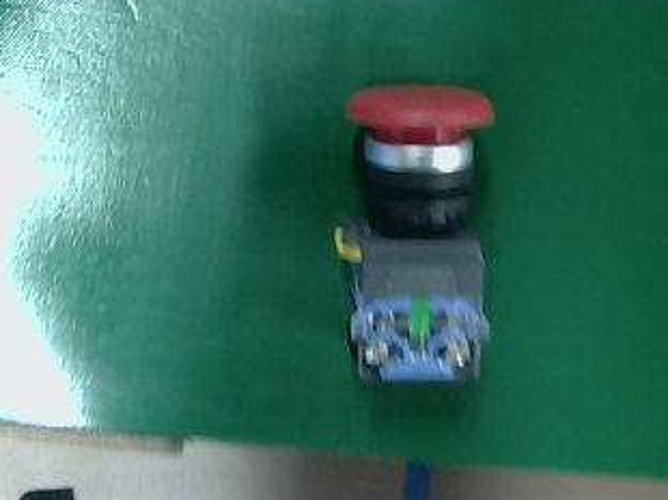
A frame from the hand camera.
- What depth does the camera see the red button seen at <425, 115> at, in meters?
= 0.279
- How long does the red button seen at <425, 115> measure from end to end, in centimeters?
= 4.2
